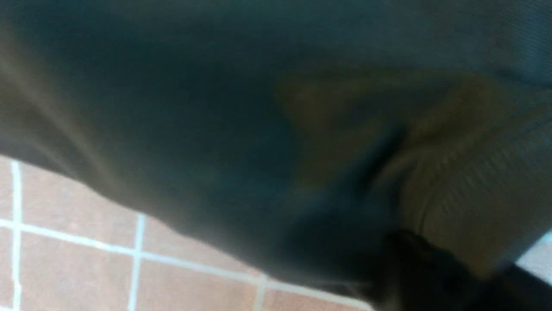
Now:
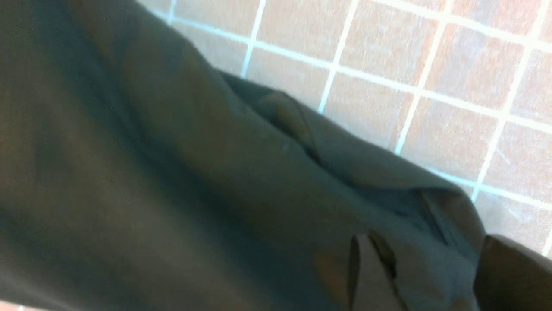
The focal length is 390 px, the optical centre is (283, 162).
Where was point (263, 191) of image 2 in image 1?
out of view
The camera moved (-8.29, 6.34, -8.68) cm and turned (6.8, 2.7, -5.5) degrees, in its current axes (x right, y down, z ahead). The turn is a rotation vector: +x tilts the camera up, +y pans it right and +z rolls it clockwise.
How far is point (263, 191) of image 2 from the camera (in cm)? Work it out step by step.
Same point in image 1: out of view, so can't triangulate
Estimated depth: about 20.2 cm
